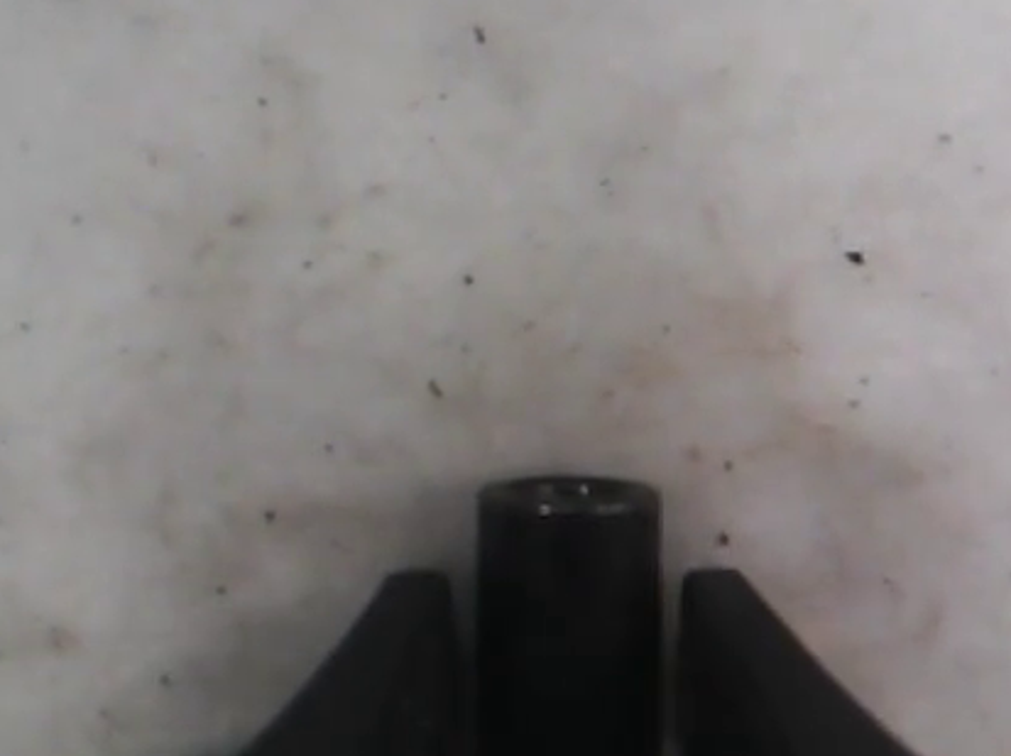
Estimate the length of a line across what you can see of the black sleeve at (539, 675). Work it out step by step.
Real size ~ 1.7 cm
Opposite edges: (473, 675), (662, 675)
Size in the image = 662 - 473 = 189 px
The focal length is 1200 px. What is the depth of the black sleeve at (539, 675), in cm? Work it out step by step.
Depth = focal length * real size / size in the image = 1200 * 1.7 / 189 = 10.8 cm
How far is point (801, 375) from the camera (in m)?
0.121
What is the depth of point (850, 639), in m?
0.123
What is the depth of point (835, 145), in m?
0.120
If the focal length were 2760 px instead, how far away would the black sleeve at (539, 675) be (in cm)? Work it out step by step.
Depth = focal length * real size / size in the image = 2760 * 1.7 / 189 = 24.8 cm
